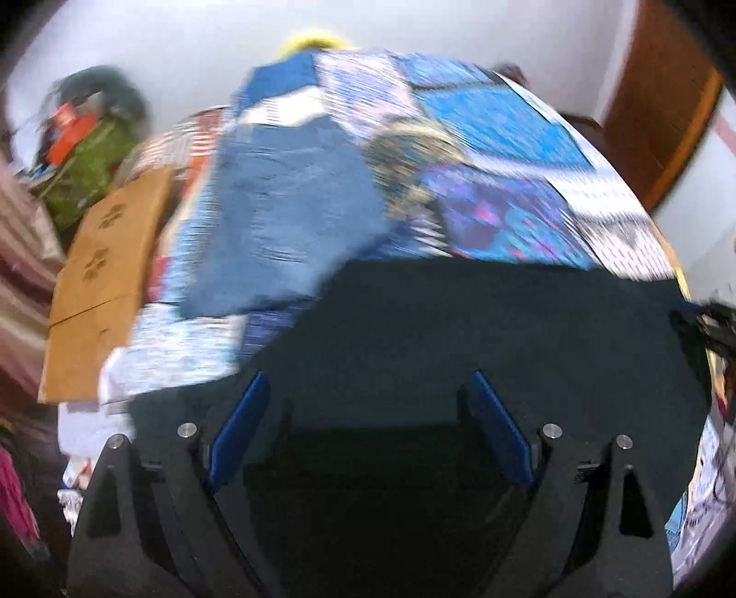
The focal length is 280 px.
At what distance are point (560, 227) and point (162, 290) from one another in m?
0.457

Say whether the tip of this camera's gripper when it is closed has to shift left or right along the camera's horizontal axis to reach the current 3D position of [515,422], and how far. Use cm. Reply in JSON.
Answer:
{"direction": "right", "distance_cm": 4.3}

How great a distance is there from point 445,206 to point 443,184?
4.1cm

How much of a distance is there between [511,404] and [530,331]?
0.086 metres

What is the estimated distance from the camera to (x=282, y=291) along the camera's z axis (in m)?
0.261

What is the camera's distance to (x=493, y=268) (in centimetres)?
17.3

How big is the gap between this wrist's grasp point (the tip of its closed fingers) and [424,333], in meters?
0.041

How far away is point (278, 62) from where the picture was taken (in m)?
0.457

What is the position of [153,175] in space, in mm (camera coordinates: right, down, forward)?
(-491, -277, 460)

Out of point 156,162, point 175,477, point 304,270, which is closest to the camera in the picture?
point 175,477

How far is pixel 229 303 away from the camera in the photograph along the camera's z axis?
253 millimetres

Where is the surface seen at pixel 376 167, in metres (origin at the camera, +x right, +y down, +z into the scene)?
(0.008, -0.155, 0.314)

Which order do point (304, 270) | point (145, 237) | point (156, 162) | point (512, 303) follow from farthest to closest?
1. point (156, 162)
2. point (145, 237)
3. point (304, 270)
4. point (512, 303)

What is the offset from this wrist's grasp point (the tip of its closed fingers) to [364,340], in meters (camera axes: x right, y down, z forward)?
(-0.002, -0.011, 0.026)

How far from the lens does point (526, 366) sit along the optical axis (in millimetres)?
127

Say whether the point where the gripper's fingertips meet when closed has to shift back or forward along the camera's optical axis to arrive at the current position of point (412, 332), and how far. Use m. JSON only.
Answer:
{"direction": "forward", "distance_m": 0.024}

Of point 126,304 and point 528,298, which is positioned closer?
point 528,298

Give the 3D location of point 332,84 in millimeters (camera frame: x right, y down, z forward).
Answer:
(-69, -405, 425)

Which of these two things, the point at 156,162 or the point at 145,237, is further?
the point at 156,162

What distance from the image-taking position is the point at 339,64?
43.6cm

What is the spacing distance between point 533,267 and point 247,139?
0.421 metres

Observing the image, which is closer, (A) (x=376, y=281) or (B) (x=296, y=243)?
(A) (x=376, y=281)

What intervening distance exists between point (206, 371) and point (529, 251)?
30.6 cm

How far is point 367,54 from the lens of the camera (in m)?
0.460

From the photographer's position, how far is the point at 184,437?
0.061 m

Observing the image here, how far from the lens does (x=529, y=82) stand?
1.180m

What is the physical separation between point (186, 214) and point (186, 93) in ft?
3.778
